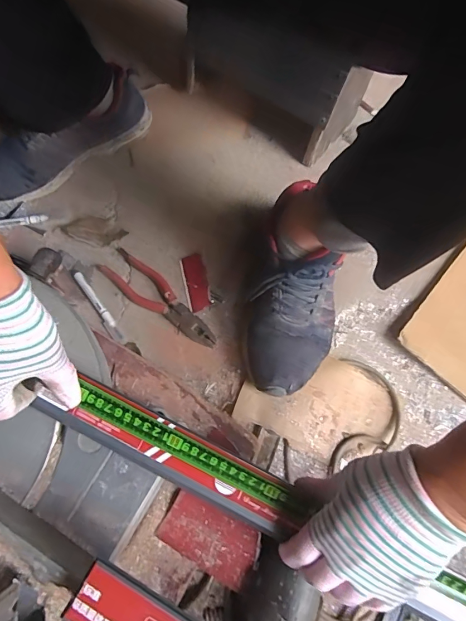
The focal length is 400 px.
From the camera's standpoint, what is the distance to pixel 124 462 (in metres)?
0.374

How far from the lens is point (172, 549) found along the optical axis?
0.421m

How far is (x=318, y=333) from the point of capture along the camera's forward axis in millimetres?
517

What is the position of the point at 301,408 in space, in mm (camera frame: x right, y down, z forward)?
(84, 126, 514)

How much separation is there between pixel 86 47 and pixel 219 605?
69.2 cm

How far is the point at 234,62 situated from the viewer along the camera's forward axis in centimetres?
61.8

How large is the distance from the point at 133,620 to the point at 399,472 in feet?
0.728

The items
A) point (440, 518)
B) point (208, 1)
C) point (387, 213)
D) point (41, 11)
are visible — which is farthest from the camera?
point (208, 1)

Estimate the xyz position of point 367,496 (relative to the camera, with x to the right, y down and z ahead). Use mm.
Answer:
(102, 146, 317)

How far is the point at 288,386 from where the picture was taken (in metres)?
0.496

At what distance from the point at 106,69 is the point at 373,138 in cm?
39.0

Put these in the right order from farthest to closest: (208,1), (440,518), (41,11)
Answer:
(208,1) > (41,11) > (440,518)

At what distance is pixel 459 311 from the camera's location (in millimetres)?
676

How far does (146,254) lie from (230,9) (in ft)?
1.200

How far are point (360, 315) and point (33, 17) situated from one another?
0.548 metres

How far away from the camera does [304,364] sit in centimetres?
50.6

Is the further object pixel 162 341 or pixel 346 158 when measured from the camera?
pixel 162 341

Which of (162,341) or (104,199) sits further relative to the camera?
(104,199)

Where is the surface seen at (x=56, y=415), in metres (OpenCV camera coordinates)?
(-0.176, 0.104, 0.373)

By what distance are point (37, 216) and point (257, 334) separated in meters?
0.381

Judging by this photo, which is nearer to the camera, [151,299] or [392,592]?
[392,592]

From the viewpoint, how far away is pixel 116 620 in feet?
0.862

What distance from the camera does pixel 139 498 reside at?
0.365 m
